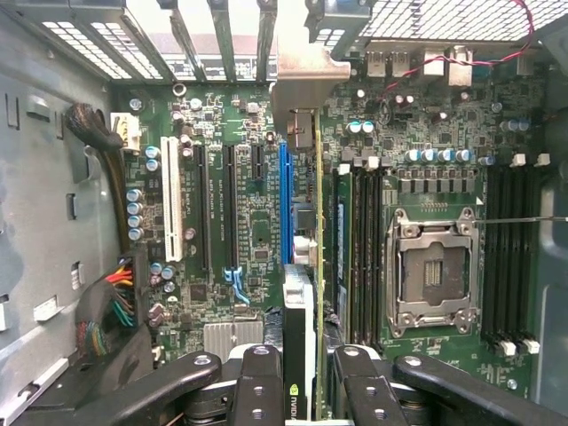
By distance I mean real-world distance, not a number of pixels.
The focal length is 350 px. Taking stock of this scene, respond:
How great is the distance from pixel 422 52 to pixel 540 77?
11.1 cm

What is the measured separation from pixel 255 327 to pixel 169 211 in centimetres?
10.7

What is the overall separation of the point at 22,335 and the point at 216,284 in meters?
0.129

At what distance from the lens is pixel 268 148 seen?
0.256 meters

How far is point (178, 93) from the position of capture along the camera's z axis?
9.68 inches

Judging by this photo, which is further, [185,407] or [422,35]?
[422,35]

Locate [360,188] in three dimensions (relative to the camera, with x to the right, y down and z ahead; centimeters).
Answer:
(5.8, -2.1, 26.2)

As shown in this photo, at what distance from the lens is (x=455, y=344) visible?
28.4 centimetres

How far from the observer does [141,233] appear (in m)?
0.247

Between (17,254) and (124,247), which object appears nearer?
(17,254)

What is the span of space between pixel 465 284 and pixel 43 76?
0.309m

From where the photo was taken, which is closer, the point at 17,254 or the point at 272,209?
the point at 17,254

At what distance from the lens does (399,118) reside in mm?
252

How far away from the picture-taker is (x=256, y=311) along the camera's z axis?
0.869 ft

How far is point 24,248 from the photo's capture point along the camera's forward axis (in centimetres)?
15.0

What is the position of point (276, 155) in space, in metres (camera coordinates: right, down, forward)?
(-0.005, -0.045, 0.257)

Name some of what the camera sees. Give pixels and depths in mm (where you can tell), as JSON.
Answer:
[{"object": "motherboard", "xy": [259, 226], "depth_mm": 261}, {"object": "gpu", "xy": [299, 337]}]

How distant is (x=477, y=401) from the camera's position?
0.083 metres
